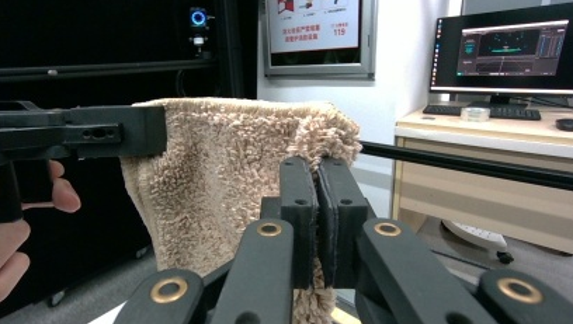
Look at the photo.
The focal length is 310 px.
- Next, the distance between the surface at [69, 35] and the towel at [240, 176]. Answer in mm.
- 1308 mm.
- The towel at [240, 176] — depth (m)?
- 0.132 m.
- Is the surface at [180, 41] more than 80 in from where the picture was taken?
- No.
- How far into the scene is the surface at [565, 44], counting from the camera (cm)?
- 118.9 cm.
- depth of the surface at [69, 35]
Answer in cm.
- 108.7 cm.
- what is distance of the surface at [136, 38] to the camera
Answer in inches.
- 49.9 in.
